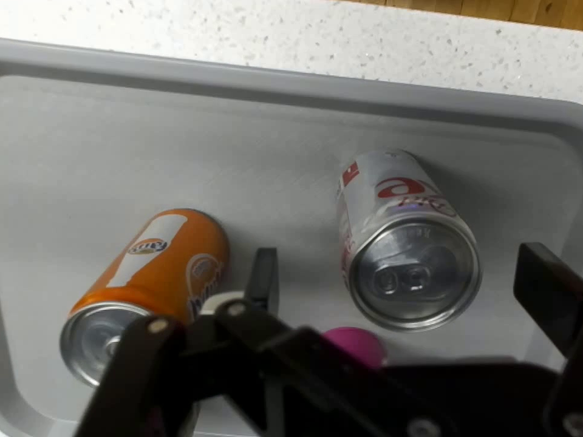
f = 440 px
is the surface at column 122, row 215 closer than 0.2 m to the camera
No
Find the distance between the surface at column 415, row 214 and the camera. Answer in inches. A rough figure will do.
It's 7 in away.
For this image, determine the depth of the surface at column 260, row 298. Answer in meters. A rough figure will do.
It's 0.12 m away.
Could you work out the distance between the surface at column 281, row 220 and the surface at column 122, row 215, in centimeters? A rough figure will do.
10 cm
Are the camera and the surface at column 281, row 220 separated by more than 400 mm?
No
